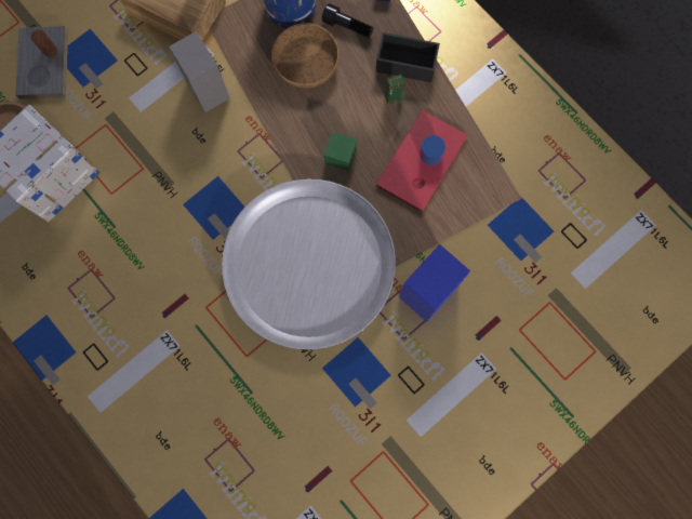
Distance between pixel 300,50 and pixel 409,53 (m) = 0.140
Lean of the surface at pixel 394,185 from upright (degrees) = 89
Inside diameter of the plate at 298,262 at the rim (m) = 0.202
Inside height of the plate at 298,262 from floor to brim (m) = 0.018
